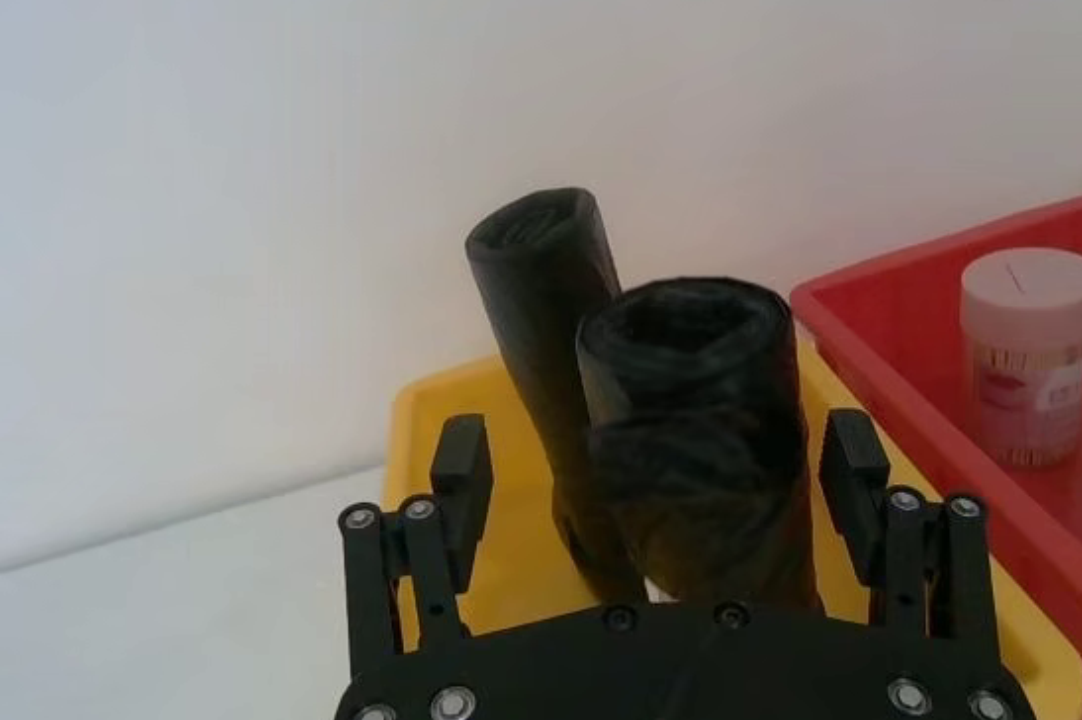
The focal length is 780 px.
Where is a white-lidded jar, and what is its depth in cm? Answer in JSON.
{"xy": [1031, 299], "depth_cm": 28.5}
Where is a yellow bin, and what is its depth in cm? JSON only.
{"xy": [525, 582], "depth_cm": 35.0}
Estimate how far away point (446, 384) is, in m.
0.344
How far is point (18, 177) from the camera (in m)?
0.330
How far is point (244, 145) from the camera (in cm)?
35.0
